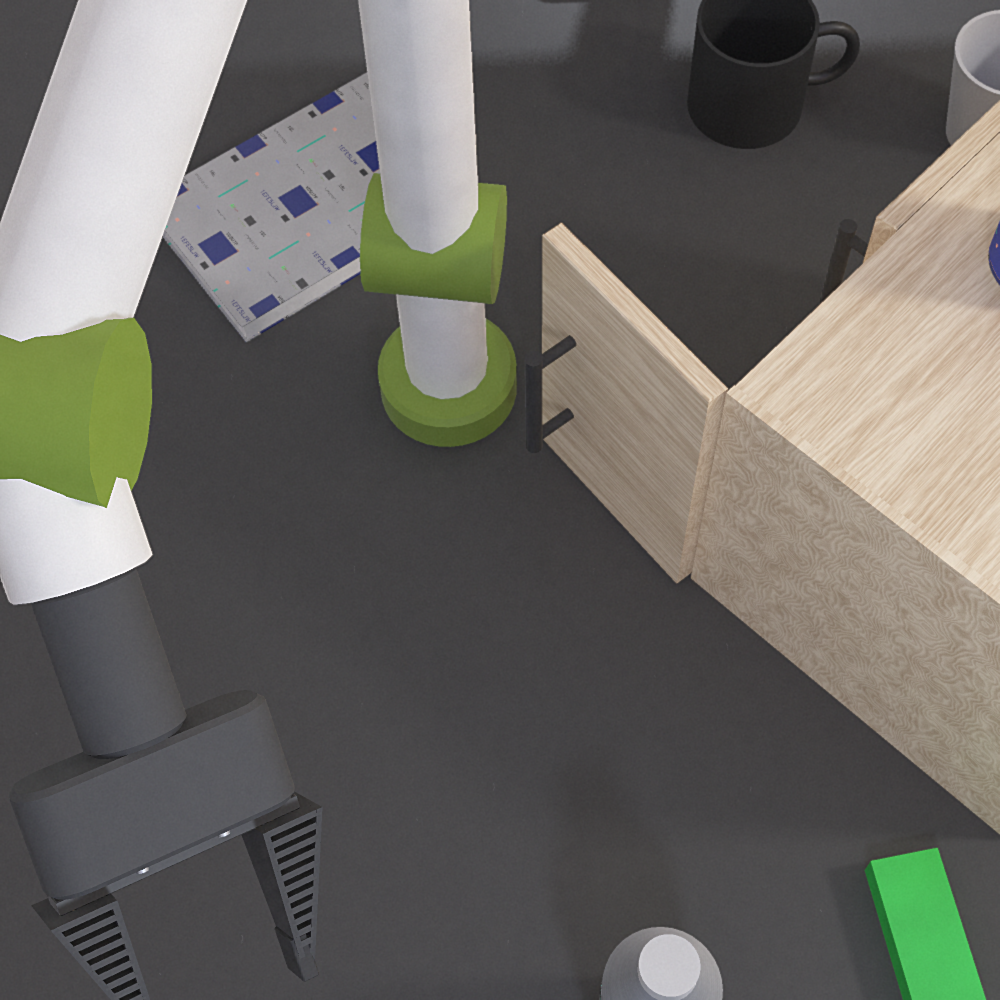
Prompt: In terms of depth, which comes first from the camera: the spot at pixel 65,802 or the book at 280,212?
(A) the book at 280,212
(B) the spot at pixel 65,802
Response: (B)

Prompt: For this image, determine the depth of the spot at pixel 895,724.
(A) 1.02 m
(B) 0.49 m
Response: (A)

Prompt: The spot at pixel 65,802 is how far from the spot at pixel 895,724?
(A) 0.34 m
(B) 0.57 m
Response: (B)

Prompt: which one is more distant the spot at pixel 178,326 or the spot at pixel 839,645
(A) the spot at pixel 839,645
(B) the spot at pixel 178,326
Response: (B)

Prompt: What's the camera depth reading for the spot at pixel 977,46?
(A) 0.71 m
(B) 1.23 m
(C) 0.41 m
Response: (B)

